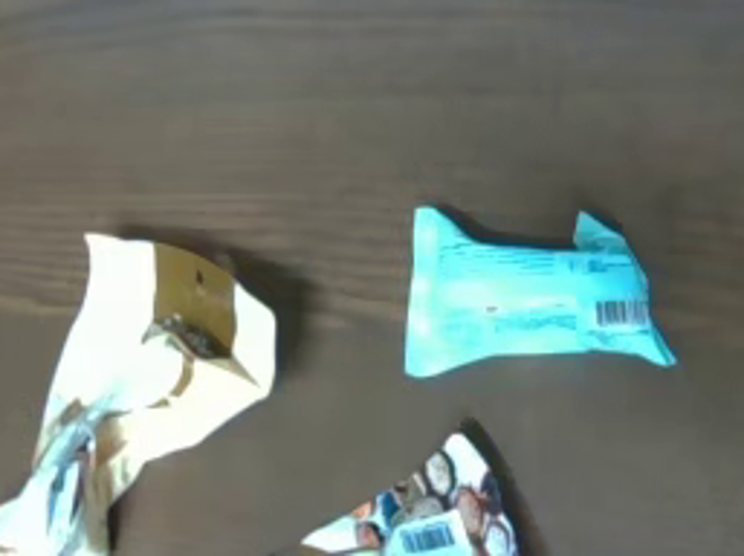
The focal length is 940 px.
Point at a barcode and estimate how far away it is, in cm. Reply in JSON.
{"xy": [435, 540], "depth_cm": 43.9}
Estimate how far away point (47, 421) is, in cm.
50.2
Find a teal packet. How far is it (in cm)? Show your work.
Position in the image: (534, 296)
Opposite edges: (409, 292), (649, 292)
Size in pixels = 649 - 409 = 240 px
Physical size ≈ 11.3 cm
Distance from the camera = focal length * physical size / size in pixels = 940 * 11.3 / 240 = 44.3 cm
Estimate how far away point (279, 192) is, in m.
0.553
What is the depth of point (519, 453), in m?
0.452
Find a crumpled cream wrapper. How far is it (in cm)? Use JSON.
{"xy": [131, 409], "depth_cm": 47.9}
